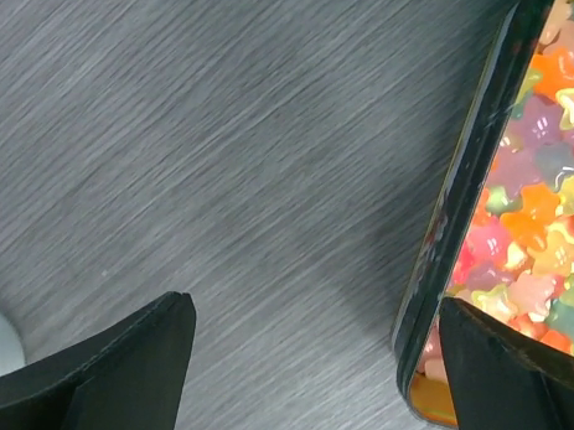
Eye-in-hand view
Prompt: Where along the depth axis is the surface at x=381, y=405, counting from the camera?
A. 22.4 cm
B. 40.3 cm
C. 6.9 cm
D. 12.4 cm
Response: A.

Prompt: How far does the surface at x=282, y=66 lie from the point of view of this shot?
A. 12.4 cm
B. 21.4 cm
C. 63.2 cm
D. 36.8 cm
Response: B.

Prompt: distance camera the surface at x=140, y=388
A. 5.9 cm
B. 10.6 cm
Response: B.

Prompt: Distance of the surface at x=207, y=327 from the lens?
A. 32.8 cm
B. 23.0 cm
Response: B.

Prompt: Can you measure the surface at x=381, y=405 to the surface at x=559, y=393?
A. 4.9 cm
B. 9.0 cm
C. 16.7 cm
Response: C.

